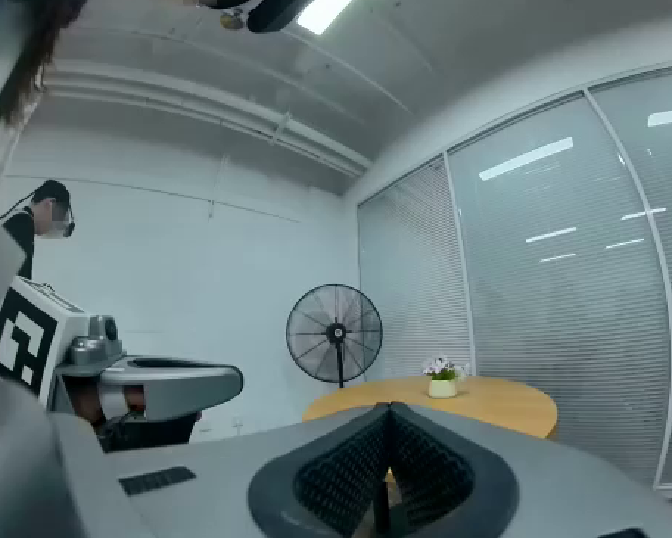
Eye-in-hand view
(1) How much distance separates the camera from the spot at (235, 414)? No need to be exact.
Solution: 1.5 meters.
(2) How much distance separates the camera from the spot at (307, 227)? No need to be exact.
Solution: 2.3 meters.
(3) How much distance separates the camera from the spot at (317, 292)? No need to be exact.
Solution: 1.9 meters.
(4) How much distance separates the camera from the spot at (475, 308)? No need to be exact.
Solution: 1.2 meters.
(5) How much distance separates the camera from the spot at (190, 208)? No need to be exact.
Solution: 1.8 meters.
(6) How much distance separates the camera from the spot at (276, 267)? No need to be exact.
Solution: 2.0 meters.
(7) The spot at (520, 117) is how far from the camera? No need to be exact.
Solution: 1.0 meters.
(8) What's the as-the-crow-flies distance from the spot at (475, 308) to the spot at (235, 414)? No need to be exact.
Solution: 1.9 meters.
